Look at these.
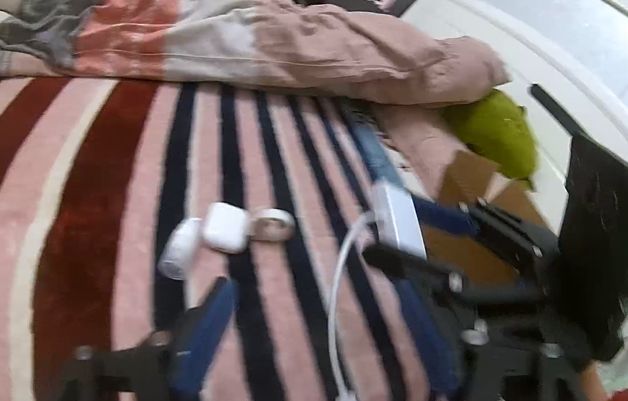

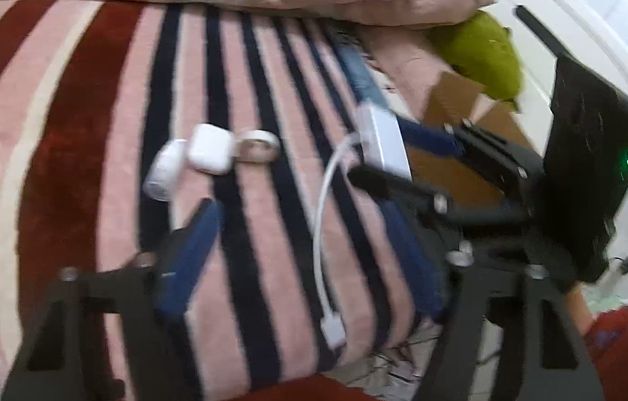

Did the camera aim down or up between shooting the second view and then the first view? Up
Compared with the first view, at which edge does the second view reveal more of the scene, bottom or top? Bottom
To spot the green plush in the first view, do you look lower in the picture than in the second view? Yes
